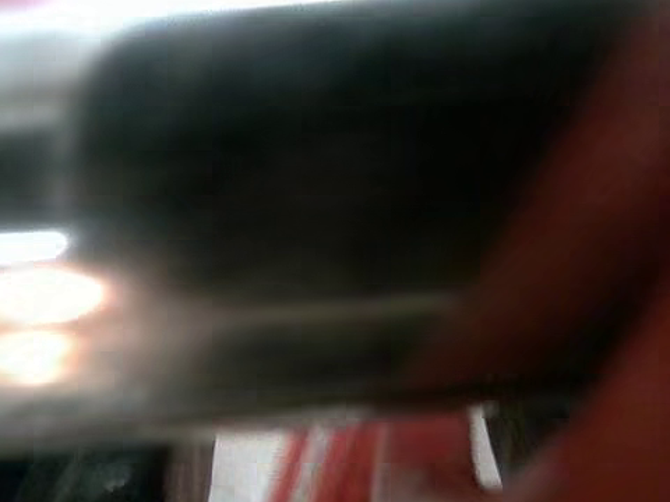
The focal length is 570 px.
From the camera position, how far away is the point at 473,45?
2.48 inches

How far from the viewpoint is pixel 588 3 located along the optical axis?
2.46 inches

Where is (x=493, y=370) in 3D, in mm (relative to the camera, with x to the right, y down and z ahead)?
(20, 16, 75)

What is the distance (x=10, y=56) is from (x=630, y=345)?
3.17 inches

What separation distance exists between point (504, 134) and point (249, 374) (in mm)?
44

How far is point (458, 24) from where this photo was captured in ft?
0.207

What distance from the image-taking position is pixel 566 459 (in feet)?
0.232

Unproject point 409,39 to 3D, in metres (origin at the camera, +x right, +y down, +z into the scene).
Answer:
(0.008, -0.023, 0.063)

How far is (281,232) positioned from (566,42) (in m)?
0.037

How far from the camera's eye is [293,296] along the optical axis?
0.070 metres

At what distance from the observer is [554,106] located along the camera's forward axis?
0.206ft

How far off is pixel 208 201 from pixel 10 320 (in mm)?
32

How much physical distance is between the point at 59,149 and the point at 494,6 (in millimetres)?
52

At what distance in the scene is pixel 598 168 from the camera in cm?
6.4

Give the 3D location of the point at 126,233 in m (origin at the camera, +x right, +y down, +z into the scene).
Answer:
(-0.025, -0.002, 0.066)

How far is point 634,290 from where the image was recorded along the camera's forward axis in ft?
0.225

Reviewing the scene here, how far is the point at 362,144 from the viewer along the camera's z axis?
64 mm
